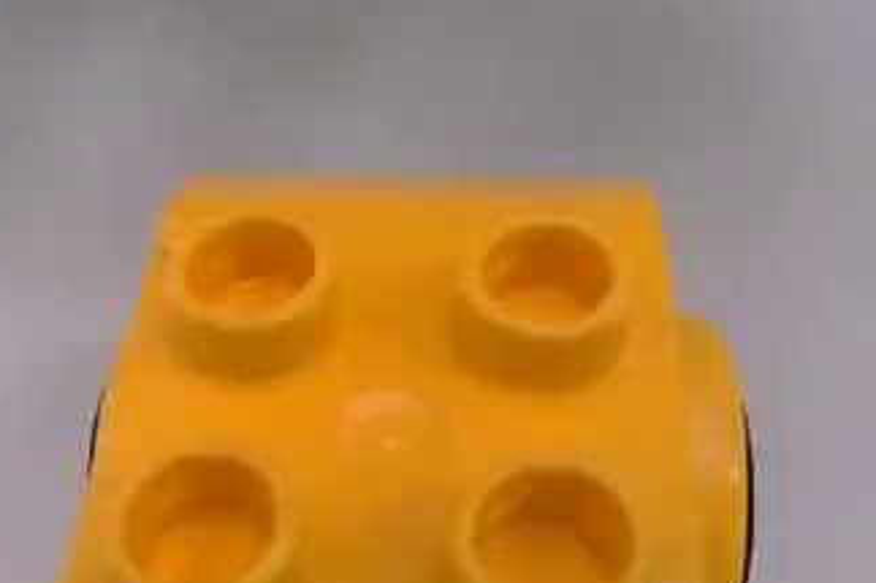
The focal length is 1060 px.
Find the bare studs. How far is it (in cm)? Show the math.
Position in the image: (551, 549)
Edges: (454, 564), (646, 564)
Size in pixels = 646 - 454 = 192 px
Physical size ≈ 1.2 cm
Depth = focal length * physical size / size in pixels = 1060 * 1.2 / 192 = 6.6 cm
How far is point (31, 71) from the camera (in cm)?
16.6
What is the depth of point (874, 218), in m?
0.145
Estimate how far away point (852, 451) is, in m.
0.124
